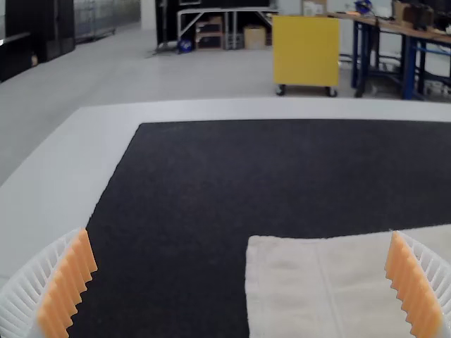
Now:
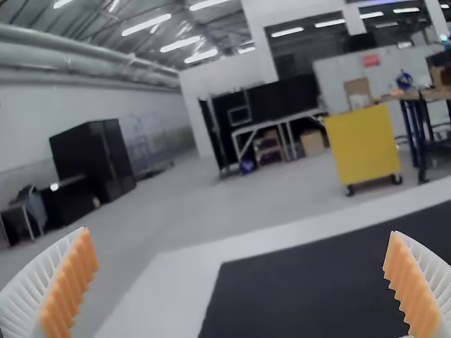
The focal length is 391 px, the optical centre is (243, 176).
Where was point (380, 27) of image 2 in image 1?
out of view
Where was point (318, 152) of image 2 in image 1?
[258, 47]
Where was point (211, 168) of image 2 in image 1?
[149, 41]
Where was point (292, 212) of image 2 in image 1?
[219, 97]
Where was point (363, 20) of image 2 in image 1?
out of view
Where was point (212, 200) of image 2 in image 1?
[143, 71]
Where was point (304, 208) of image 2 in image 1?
[232, 96]
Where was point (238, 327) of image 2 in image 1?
[144, 189]
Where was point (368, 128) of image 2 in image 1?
[315, 36]
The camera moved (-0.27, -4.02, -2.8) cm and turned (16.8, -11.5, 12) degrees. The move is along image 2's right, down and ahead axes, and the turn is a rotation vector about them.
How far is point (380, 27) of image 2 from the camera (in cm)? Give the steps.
Match in image 1: out of view, so can't triangulate
Estimated depth ≈ 611.1 cm
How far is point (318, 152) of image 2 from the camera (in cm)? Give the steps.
Match in image 1: (258, 47)
Lens distortion: too large to triangulate
Estimated depth ≈ 660.6 cm
